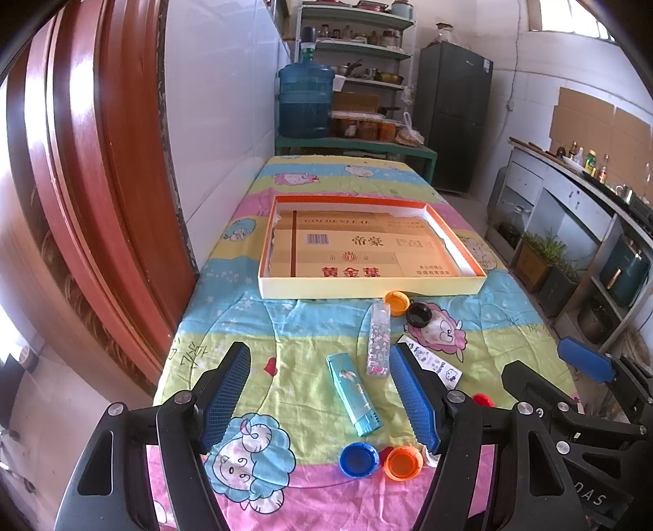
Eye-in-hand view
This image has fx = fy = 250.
Query: farther from camera: the surface at (415, 164) or the cartoon-print cloth at (327, 172)?
1) the cartoon-print cloth at (327, 172) 2) the surface at (415, 164)
Result: 2
Query: What's the camera's distance to the dark fridge at (453, 110)?
1) 39 centimeters 2) 79 centimeters 3) 159 centimeters 4) 19 centimeters
Result: 3
Query: Need the camera-distance difference: the shallow cream box at (367, 286) minus the teal lighter at (354, 395).
1) 9 centimeters 2) 26 centimeters 3) 15 centimeters 4) 5 centimeters
Result: 1
Query: Now determine: the white cartoon case at (435, 362) or the surface at (362, 447), which is farther from the camera?
1) the white cartoon case at (435, 362) 2) the surface at (362, 447)
Result: 1
Query: The white cartoon case at (435, 362) to the dark fridge at (453, 110), how far?
1) 230 centimeters 2) 117 centimeters
Result: 1
Query: From where the camera is, is the surface at (416, 352) the more distant one compared to the surface at (204, 381)?
1) No 2) Yes
Result: 2
Query: Guess how far the surface at (537, 318) is from the lens.
1) 256 centimeters 2) 123 centimeters 3) 59 centimeters 4) 28 centimeters
Result: 4
